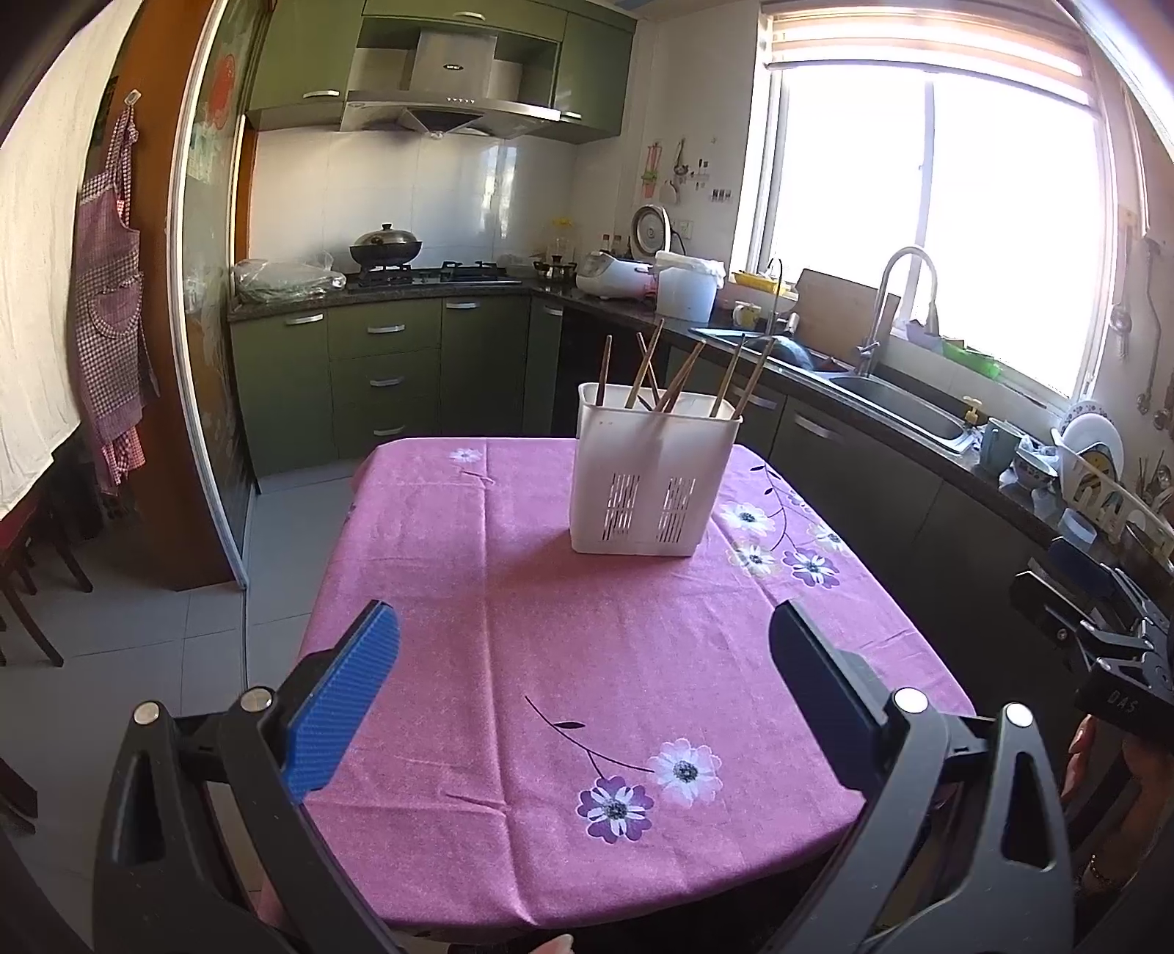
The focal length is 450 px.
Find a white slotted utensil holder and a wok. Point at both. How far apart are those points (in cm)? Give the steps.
White slotted utensil holder: at (651, 478), depth ≈ 40.4 cm
Wok: at (386, 254), depth ≈ 157.7 cm
Offset in the image plane ≈ 128.2 cm
Depth offset = 157.7 − 40.4 = 117.3 cm
Total distance = √(offset in the image plane² + depth offset²) = √(128.2² + 117.3²) = 173.8 cm
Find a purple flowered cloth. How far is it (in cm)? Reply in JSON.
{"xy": [514, 646], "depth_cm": 33.6}
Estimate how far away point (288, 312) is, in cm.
133.5
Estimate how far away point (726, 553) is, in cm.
47.2
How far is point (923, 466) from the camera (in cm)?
67.1
